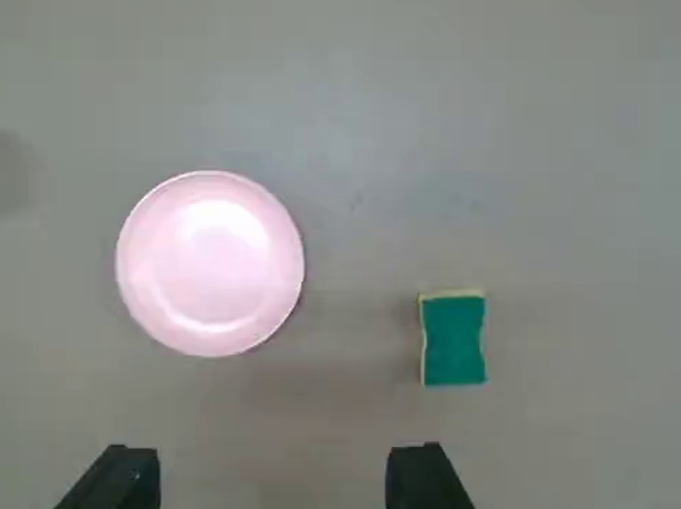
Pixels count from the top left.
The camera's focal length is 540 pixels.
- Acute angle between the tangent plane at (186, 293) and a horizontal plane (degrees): 3
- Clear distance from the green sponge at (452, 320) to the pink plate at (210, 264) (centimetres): 12
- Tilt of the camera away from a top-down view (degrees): 4
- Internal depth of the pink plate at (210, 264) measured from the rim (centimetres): 2
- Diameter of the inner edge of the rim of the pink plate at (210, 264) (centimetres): 19
